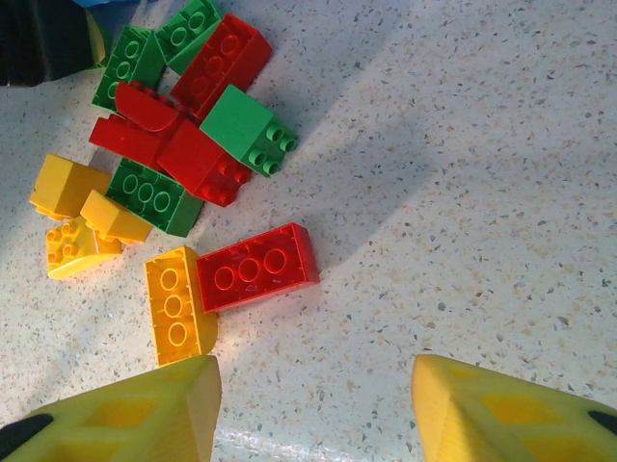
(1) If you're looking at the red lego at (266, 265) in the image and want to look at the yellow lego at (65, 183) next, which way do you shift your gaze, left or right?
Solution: left
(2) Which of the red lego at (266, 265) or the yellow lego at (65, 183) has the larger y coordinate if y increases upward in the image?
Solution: the yellow lego
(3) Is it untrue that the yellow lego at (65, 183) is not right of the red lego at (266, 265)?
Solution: no
